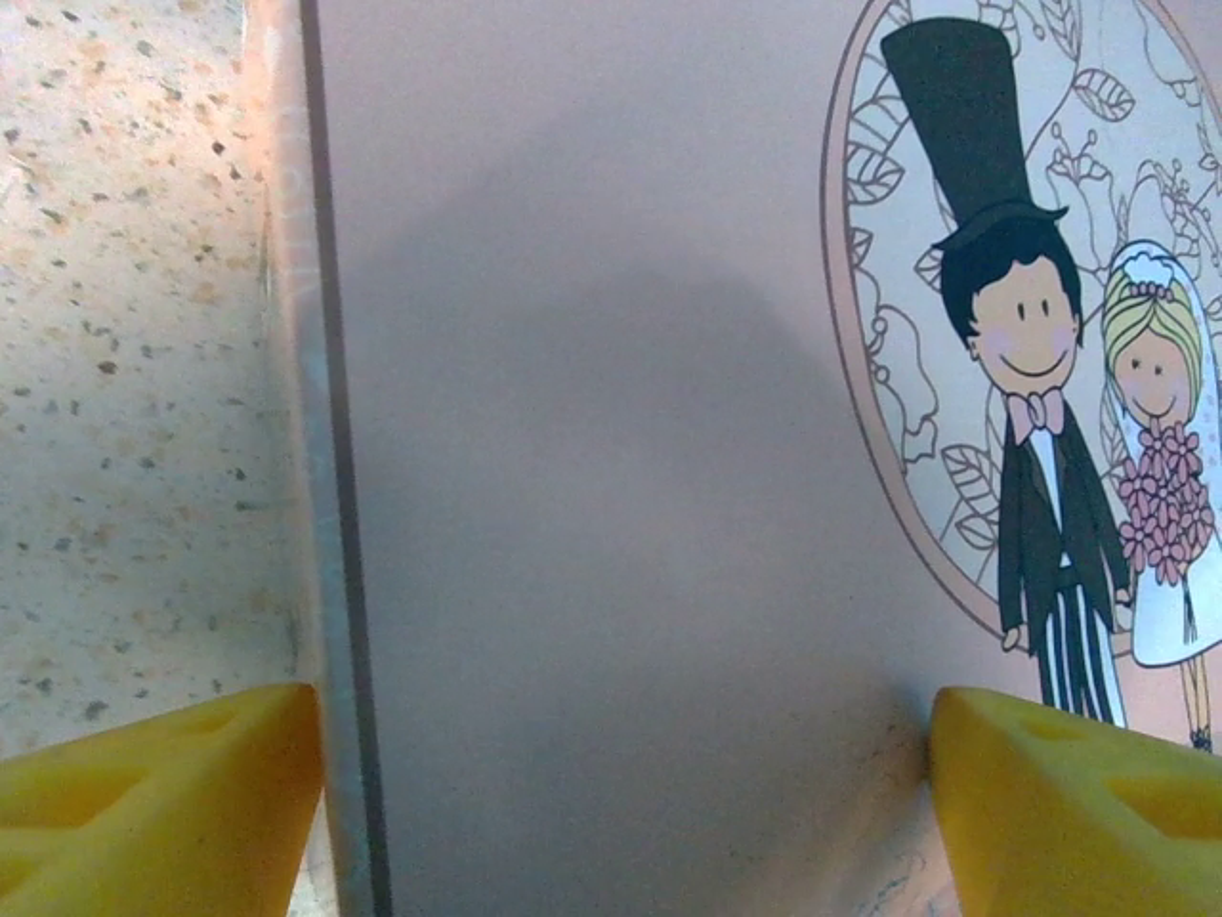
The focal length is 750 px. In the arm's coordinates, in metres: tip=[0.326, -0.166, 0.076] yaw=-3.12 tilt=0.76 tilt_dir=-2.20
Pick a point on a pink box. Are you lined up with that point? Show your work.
Pink box: pixel (573, 383)
Where the gripper would land if it went straight down: (621, 730)
Offset right in the image ≈ -0.014 m
Offset up in the image ≈ 0.040 m
Image right, in the arm's axes = (cos(yaw), sin(yaw)) = (cos(-3.12), sin(-3.12)) = (-1.000, -0.022)
Image up, in the arm's axes = (-sin(yaw), cos(yaw)) = (0.022, -1.000)
Move = offset right × image right + offset up × image up = -0.014 × (-1.000, -0.022) + 0.040 × (0.022, -1.000) = (0.015, -0.040) m
Goal = tip + move = (0.326, -0.166) + (0.015, -0.040) = (0.341, -0.206) m
Length of the move = √(0.015² + (-0.040)²) = 0.043 m
Lined up (within 0.02 m)? 0.043 ≥ 0.02, so no
